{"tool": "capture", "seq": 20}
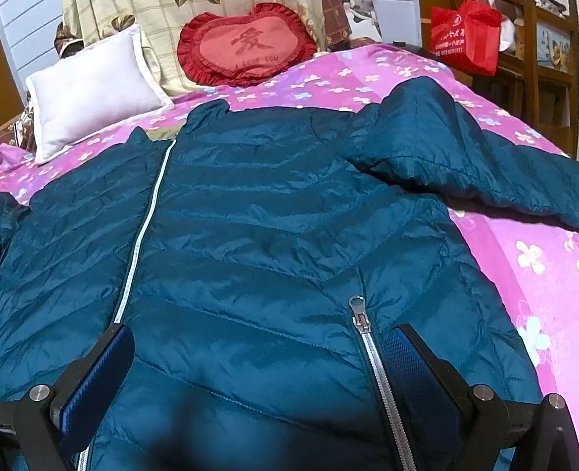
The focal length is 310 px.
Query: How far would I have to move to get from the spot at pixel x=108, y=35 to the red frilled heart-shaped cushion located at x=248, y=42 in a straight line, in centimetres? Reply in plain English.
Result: The distance is about 48.5 centimetres.
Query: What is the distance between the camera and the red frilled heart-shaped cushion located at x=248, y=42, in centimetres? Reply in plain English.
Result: 85.6 centimetres or so.
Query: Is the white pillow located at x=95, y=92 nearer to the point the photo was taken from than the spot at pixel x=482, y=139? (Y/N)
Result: N
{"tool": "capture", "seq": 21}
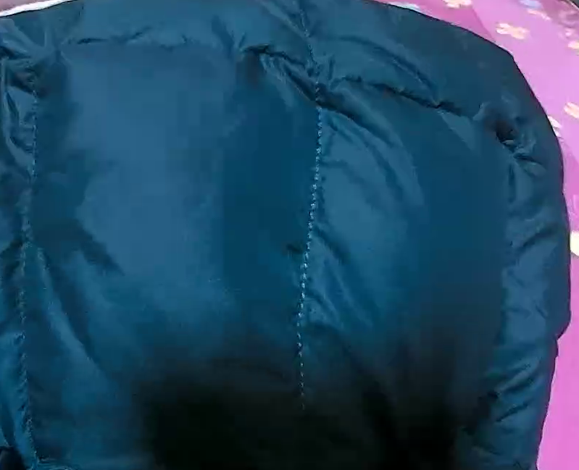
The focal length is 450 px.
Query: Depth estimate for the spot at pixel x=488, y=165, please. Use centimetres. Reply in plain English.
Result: About 10.5 centimetres.
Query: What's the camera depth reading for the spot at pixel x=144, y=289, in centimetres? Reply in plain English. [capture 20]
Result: Around 21.9 centimetres.
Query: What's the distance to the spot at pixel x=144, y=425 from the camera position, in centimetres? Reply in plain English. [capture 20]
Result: Depth: 13.2 centimetres.
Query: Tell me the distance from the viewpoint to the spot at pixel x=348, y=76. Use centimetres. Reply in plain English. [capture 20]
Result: Close to 70.6 centimetres.
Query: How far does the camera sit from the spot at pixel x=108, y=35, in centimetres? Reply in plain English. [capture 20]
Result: The camera is 72.2 centimetres from the spot at pixel x=108, y=35.
